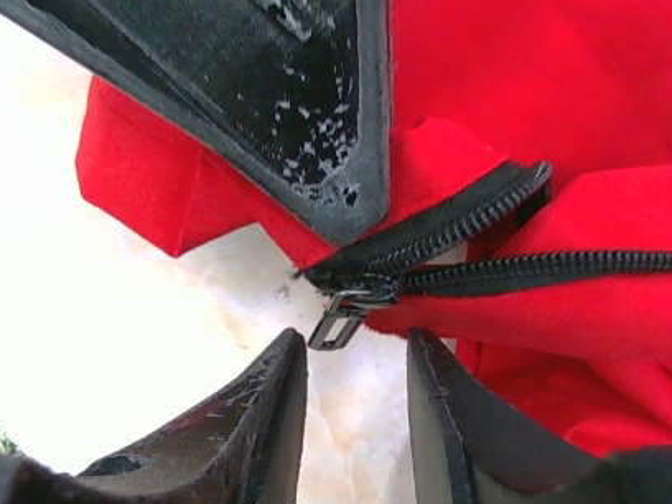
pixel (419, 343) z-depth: 5 inches.
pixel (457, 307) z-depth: 6 inches.
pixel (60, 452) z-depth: 7 inches.
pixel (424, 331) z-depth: 5 inches.
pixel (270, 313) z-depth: 8 inches.
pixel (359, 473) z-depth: 8 inches.
